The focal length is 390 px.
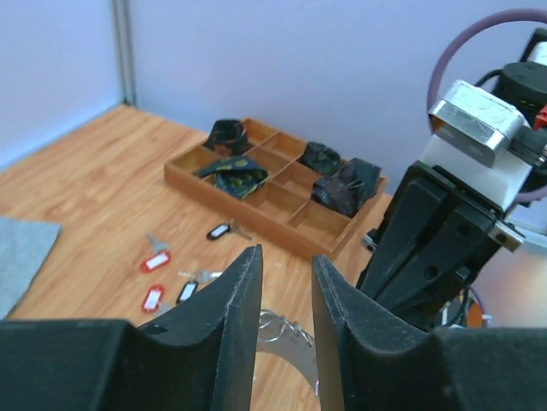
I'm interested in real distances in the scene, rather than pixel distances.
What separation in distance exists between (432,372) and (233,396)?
0.181ft

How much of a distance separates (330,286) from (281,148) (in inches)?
30.63

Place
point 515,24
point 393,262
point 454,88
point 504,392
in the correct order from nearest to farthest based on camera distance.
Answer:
1. point 504,392
2. point 454,88
3. point 393,262
4. point 515,24

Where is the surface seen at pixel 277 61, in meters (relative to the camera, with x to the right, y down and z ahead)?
(0.009, -0.297, 0.806)

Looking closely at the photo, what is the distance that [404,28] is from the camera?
0.681m

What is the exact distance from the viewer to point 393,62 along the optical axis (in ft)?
2.358

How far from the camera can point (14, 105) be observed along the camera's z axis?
0.716m

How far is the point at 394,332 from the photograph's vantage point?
72 millimetres

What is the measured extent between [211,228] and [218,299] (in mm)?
582

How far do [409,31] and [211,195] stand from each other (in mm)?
452

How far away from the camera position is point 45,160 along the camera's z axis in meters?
0.748

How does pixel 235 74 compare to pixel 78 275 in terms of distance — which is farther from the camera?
pixel 235 74

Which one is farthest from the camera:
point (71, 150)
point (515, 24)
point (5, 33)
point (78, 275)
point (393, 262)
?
point (71, 150)

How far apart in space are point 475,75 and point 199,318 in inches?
29.57

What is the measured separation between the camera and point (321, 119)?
0.839m

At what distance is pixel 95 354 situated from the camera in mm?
33

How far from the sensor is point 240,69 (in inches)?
33.33

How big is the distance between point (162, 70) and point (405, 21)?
0.552 meters

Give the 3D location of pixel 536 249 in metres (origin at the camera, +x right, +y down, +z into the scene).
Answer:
(0.520, 0.088, 0.744)

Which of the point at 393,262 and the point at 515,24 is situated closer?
the point at 393,262

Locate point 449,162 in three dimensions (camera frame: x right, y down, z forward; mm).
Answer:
(107, -26, 232)

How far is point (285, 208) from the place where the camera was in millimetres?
719

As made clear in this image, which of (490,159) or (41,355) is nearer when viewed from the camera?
(41,355)
